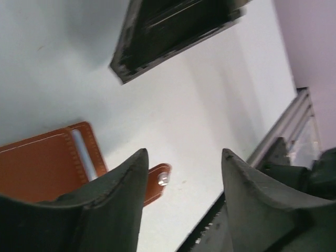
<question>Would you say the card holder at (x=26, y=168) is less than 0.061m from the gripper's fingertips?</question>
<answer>no</answer>
